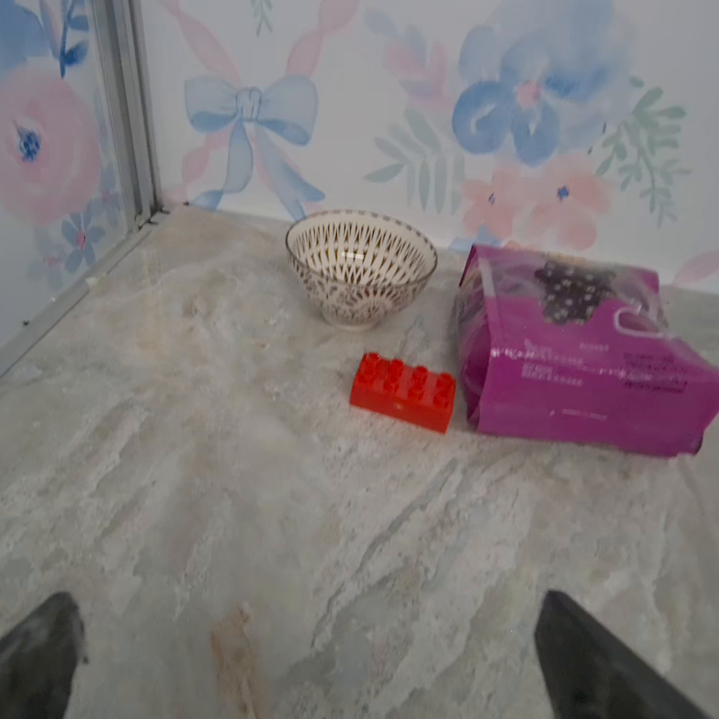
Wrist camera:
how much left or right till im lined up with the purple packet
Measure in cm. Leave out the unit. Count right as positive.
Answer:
15.5
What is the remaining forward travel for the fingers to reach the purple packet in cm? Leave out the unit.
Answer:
17.1
